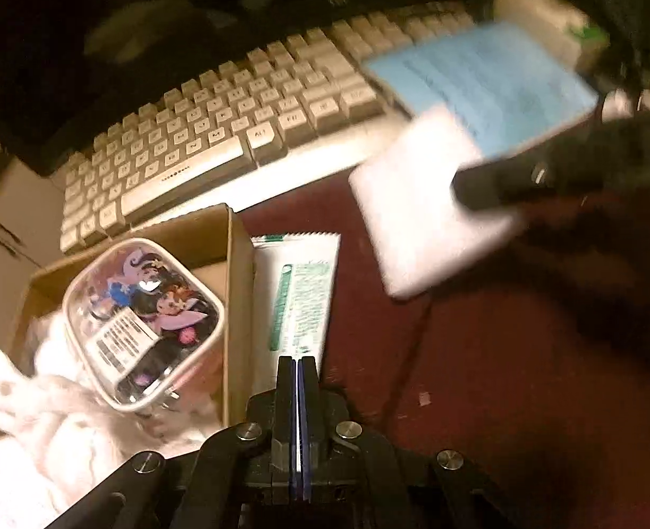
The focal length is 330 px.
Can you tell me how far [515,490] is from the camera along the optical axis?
92 millimetres

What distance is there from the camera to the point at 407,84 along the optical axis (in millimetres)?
198

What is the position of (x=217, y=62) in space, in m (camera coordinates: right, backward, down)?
(-0.092, -0.247, -0.188)

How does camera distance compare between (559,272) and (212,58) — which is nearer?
(559,272)

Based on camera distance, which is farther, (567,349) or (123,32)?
(123,32)

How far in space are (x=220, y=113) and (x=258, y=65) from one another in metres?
0.06

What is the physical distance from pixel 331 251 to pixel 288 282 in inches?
1.05

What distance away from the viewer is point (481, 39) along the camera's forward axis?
20.4 cm

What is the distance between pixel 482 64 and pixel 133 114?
0.31m

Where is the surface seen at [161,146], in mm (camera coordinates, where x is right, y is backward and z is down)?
(-128, -228, -97)

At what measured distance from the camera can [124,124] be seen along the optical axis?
0.25 meters

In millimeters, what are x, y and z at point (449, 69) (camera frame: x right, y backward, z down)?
(93, -196, -142)

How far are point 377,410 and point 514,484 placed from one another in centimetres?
7.0

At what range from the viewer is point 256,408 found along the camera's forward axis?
0.10 meters

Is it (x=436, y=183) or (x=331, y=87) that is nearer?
(x=436, y=183)

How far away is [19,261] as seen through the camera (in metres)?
0.72

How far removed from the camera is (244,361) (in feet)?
0.44

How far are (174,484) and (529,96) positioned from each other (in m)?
0.29

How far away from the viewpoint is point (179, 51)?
0.735 ft

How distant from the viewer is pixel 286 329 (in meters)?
0.15

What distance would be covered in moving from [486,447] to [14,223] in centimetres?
128.3

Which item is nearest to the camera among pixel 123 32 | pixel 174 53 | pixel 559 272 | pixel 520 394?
pixel 520 394

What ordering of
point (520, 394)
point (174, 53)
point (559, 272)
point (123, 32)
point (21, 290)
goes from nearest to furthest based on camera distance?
point (520, 394) → point (559, 272) → point (123, 32) → point (174, 53) → point (21, 290)
